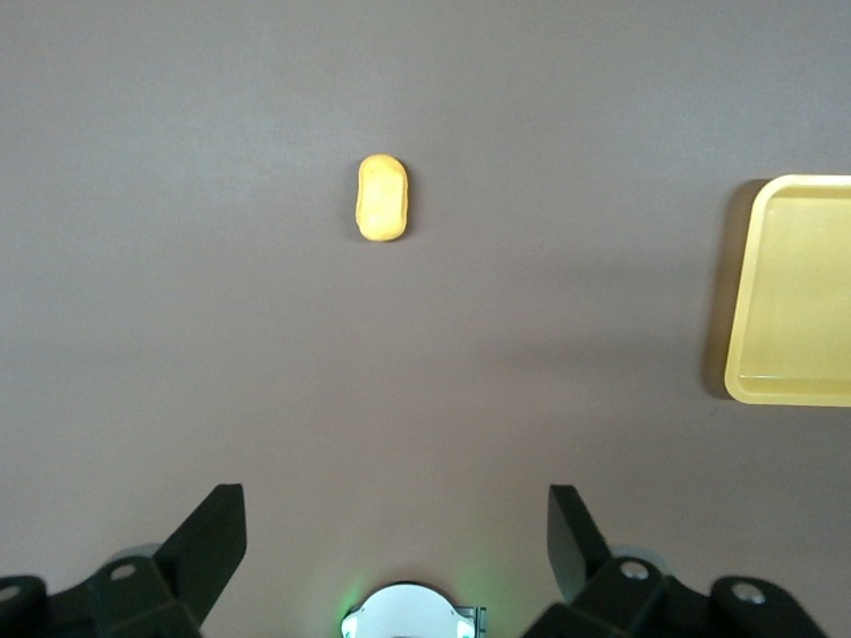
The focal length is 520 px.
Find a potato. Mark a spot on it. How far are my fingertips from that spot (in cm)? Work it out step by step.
Where the fingertips would meet: pixel (397, 519), depth ≈ 16.4 cm
Potato: pixel (382, 198), depth ≈ 54.6 cm
Ahead = object depth - fingertip depth = 54.6 - 16.4 = 38.2 cm
Right of the fingertips ≈ -4.0 cm
Down from the fingertips ≈ -19.6 cm
Total distance = √(ahead² + right² + down²) = √(38.2² + (-4.0)² + (-19.6)²) = 43.1 cm
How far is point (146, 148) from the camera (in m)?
0.589
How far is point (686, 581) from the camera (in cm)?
68.3
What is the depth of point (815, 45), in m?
0.532
